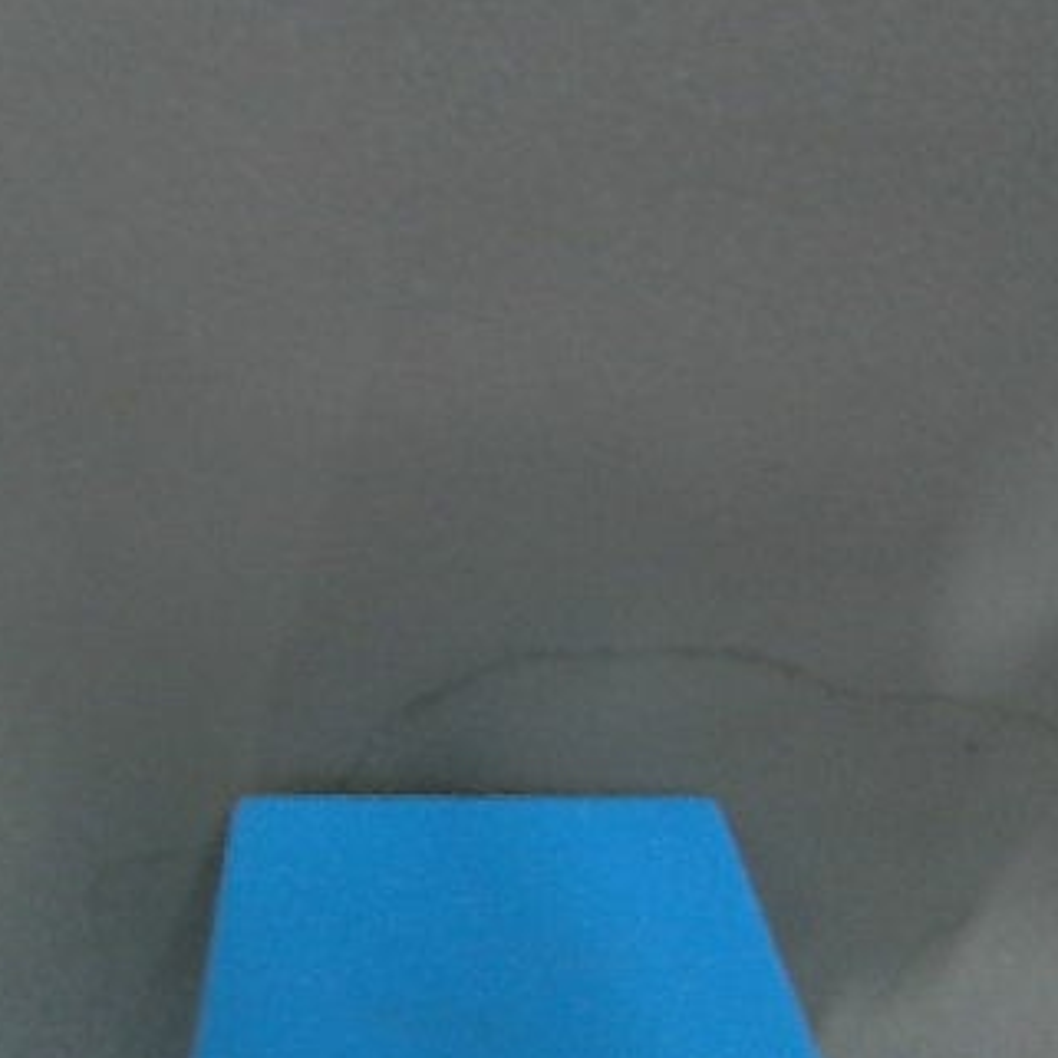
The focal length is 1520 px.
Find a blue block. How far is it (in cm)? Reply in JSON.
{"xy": [496, 1016], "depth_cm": 11.7}
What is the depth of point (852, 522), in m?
0.14
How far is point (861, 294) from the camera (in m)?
0.14
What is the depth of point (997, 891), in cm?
15.5
